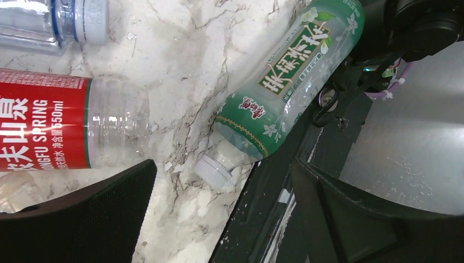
The left-right offset of the label at (44, 98) with respect to the end effector is 99 millimetres to the left.
Counting only the direction the gripper points, the label at (44, 98) is ahead of the jaw tips by 19 millimetres.
The off-center distance of the bottle at (260, 112) from the gripper centerline is 28 millimetres to the right.
